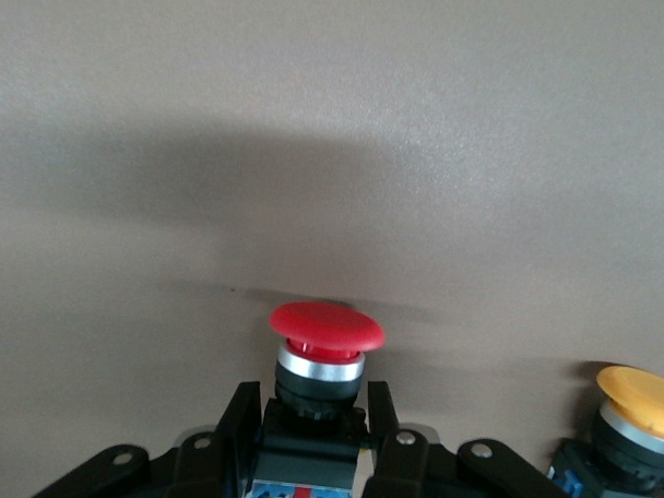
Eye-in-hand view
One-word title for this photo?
Buttons

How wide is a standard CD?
12 centimetres across

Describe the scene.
A red mushroom-style push button stands between two black gripper fingers on a plain greyish-beige surface. Another push button with a yellow cap is partly visible at the right edge. Soft shadows fall across the otherwise empty surface.

Along the viewing direction, how far away is the spot at (102, 288)? [centimetres]
15.9 centimetres

Let me know the depth of the yellow-capped button at (639, 407). [centimetres]
14.7 centimetres

distance camera the spot at (30, 43)
[centimetres]
14.1 centimetres

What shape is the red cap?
Round, like a mushroom top

What's the straight distance from the spot at (336, 321) over to the yellow-capped button at (639, 407)? [centimetres]
11.3 centimetres

